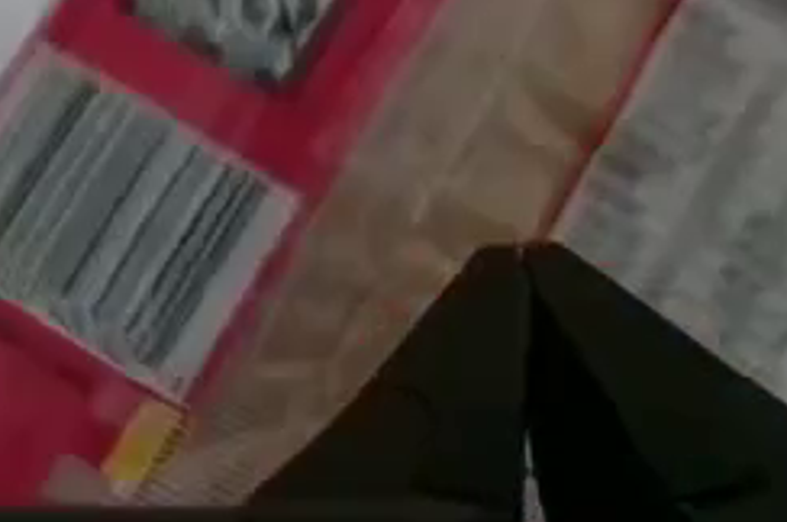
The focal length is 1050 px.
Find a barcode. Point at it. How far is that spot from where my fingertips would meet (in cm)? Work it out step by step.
Where the fingertips would meet: at (515, 299), depth ~ 11.0 cm
Barcode: at (111, 220), depth ~ 12.9 cm
Forward = object depth - fingertip depth = 12.9 - 11.0 = 1.9 cm
Right of the fingertips ~ -4.8 cm
Down from the fingertips ~ -0.6 cm
Total distance = sqrt(forward**2 + right**2 + down**2) = sqrt(1.9**2 + (-4.8)**2 + (-0.6)**2) = 5.2 cm
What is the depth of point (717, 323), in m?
0.15
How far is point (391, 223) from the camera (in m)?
0.13
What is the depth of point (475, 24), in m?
0.14
